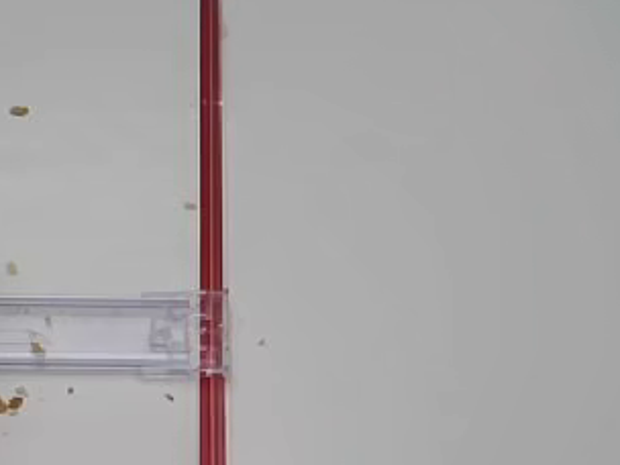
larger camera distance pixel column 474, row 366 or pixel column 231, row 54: pixel column 231, row 54
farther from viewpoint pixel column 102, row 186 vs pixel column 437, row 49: pixel column 437, row 49
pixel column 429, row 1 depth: 55.0 cm
